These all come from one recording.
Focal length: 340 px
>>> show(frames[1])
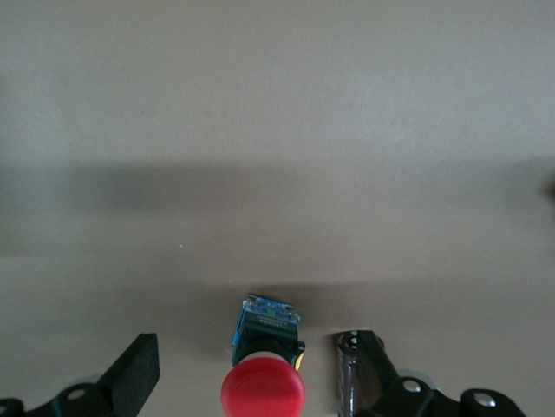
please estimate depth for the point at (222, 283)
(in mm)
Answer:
217
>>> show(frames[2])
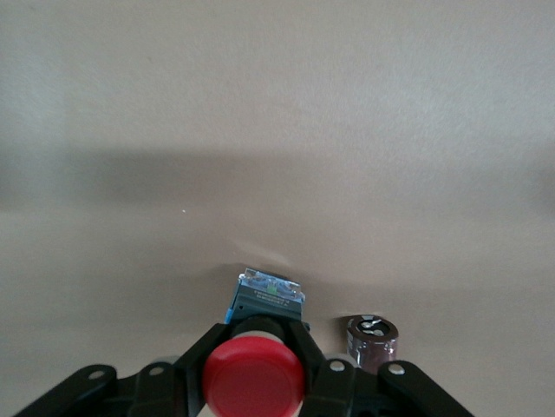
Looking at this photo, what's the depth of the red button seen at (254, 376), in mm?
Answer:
119
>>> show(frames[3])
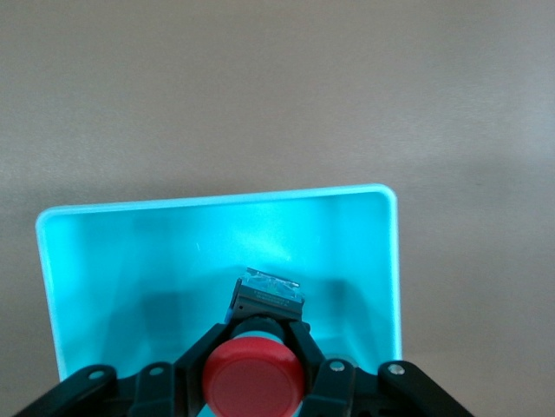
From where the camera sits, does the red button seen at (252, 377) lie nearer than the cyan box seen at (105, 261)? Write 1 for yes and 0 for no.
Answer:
1
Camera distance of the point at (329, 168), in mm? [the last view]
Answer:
203
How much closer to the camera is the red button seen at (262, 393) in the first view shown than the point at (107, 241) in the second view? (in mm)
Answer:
55
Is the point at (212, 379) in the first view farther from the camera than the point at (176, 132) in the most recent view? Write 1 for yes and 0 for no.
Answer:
1
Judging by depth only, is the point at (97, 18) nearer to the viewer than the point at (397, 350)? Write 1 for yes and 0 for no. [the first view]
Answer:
1
